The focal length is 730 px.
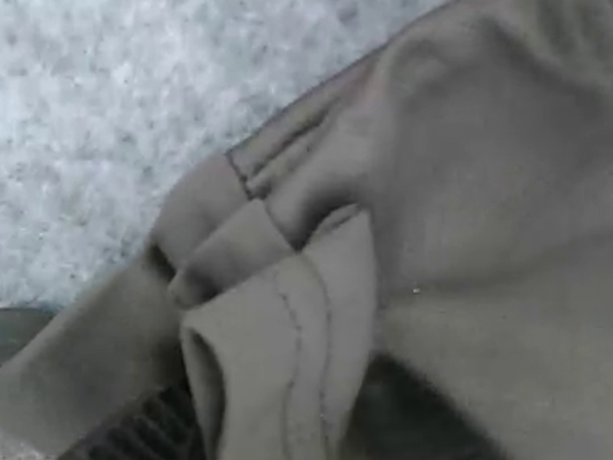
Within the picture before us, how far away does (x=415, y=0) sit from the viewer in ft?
0.400

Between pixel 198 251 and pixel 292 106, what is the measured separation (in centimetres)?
2.9

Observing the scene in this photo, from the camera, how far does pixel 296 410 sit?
119 millimetres

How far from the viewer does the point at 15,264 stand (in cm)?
13.4

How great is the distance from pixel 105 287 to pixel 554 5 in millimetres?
87

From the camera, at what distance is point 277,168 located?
12.3cm

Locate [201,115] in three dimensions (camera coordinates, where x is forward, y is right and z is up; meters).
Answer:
(0.127, -0.018, 0.020)

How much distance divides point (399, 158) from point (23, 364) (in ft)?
0.244

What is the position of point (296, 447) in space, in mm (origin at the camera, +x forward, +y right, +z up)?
(120, -2, -36)

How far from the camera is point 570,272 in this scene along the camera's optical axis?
0.132 meters

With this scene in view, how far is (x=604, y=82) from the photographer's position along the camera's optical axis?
121 mm

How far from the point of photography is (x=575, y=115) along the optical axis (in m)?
0.123

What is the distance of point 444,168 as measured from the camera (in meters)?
0.125

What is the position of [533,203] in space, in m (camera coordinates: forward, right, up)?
(0.128, 0.039, 0.005)

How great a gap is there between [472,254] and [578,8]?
43 mm

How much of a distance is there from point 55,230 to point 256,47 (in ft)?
0.162

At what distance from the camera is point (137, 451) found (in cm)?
10.2

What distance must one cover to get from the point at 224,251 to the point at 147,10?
42 millimetres
